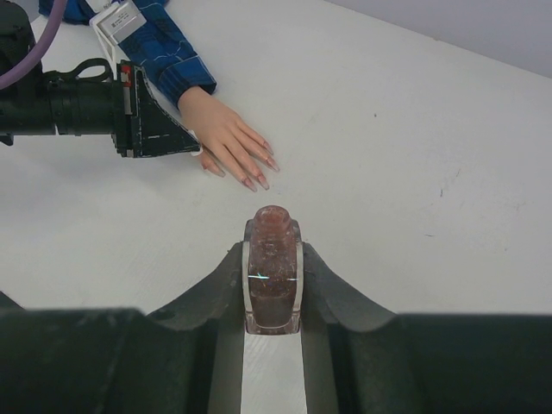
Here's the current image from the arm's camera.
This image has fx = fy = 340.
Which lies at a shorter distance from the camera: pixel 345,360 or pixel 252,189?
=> Pixel 345,360
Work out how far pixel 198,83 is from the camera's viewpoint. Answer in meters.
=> 0.510m
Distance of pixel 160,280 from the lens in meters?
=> 0.431m
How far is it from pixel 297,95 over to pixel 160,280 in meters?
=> 0.351m
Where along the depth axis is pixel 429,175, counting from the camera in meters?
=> 0.476m
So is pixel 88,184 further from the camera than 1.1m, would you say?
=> No
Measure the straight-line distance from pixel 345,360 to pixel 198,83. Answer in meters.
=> 0.524m
